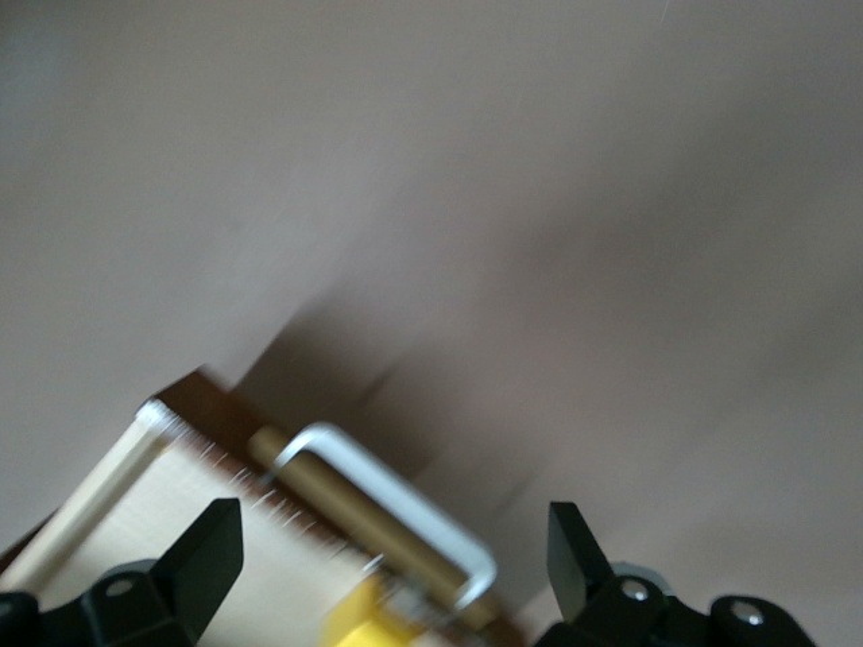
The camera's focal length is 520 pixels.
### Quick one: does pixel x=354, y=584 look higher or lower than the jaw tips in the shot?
Lower

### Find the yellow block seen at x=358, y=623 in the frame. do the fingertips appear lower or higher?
Higher

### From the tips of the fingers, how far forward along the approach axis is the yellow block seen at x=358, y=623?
16.3 cm

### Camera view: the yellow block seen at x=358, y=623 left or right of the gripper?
Left

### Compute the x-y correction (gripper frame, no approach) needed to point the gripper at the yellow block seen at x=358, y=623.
Left 3.9 cm / down 15.8 cm

